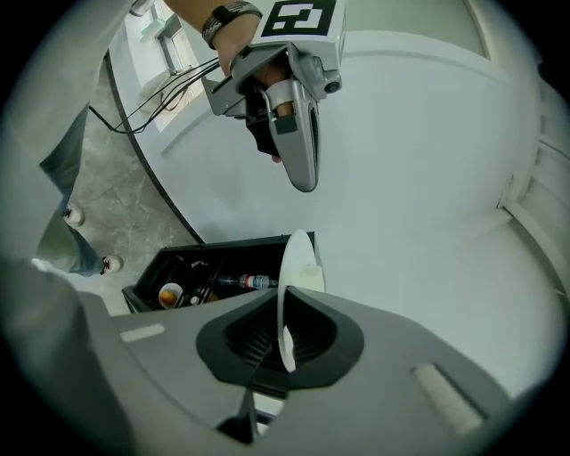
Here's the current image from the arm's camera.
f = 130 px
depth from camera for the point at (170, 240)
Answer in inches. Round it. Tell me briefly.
Looking through the camera, the point at (170, 240) is about 33 inches away.
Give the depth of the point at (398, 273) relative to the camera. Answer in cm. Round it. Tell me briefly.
The camera sees the point at (398, 273) at a depth of 52 centimeters.
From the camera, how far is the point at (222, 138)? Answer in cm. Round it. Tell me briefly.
The point at (222, 138) is at a depth of 50 centimeters.
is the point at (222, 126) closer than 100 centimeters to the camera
Yes
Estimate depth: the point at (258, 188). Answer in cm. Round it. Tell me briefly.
The point at (258, 188) is at a depth of 64 centimeters.
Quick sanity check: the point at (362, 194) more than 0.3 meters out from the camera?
Yes
